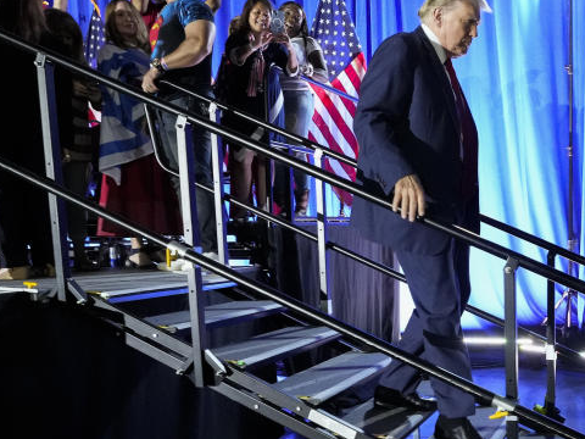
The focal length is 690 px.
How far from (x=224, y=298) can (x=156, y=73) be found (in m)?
1.09

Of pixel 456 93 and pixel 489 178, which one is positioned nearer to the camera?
pixel 456 93

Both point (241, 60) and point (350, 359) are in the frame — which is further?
point (241, 60)

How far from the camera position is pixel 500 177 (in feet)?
19.9

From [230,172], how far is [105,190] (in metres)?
1.13

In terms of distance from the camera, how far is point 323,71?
5.94m

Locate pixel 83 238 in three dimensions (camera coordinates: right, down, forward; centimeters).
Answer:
(-118, 11, 398)

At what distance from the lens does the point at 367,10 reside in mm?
6683

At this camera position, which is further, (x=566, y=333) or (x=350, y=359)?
(x=566, y=333)

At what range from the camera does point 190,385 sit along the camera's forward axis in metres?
3.15

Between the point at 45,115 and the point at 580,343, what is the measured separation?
472 cm

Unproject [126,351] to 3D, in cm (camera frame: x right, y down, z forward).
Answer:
(-65, 53, 273)

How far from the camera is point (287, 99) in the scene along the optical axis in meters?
5.52

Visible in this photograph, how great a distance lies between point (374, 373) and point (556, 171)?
12.4ft

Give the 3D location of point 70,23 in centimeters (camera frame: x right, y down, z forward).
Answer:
(-111, -97, 360)

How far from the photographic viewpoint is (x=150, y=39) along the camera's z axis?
3.99 metres

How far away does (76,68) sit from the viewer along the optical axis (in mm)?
2217

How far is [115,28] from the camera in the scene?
388 cm

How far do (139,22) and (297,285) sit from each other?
174 centimetres

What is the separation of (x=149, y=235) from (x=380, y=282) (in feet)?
11.4

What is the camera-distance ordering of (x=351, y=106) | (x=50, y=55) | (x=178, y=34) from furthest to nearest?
(x=351, y=106) > (x=178, y=34) > (x=50, y=55)

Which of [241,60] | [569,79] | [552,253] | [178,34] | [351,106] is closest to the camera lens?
[552,253]

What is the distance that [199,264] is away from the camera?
2072 mm
